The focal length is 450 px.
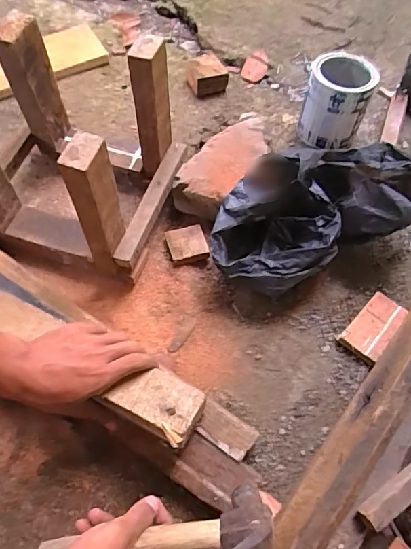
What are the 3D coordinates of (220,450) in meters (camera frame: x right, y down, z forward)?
(0.017, 0.207, 0.531)

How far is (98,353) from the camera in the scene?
474mm

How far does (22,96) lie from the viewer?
26.94 inches

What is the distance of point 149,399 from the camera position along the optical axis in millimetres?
475

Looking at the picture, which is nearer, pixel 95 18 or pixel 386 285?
pixel 386 285

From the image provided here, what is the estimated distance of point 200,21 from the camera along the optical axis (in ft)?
3.38

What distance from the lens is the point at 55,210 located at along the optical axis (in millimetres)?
772

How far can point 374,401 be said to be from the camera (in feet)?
1.84

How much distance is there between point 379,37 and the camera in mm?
1011

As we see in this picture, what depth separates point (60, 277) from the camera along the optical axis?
0.70 metres

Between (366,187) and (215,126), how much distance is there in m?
0.37

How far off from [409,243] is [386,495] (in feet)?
1.30

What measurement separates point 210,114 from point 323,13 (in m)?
0.43

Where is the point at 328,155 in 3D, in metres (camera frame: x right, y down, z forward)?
(0.180, -0.174, 0.666)

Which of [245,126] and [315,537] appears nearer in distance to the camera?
[315,537]

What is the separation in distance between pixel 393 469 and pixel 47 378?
41.3cm

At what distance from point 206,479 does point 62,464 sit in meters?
0.19

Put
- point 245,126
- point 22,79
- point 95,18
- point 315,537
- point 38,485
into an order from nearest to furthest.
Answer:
1. point 315,537
2. point 38,485
3. point 22,79
4. point 245,126
5. point 95,18

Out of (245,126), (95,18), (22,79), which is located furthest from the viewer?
(95,18)

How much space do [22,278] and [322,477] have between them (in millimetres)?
466

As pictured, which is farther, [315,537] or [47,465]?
[47,465]

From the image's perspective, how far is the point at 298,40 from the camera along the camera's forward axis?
100.2cm

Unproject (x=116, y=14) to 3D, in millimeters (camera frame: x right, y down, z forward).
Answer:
(-213, -620, 1089)
